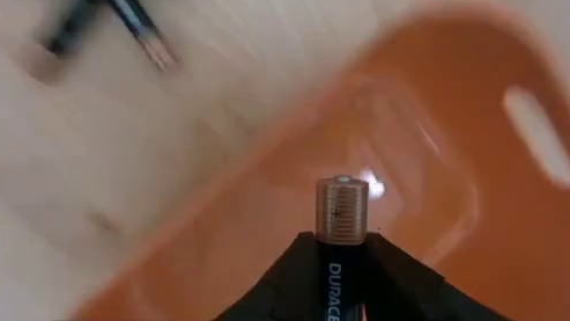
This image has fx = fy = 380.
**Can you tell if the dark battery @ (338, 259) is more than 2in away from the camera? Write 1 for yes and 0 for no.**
1

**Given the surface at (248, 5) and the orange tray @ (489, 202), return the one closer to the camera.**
surface at (248, 5)

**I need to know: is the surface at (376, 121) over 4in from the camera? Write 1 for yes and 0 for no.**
1

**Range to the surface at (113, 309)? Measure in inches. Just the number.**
7.5

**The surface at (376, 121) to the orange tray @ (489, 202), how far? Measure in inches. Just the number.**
3.1

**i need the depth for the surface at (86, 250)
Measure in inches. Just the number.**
7.2

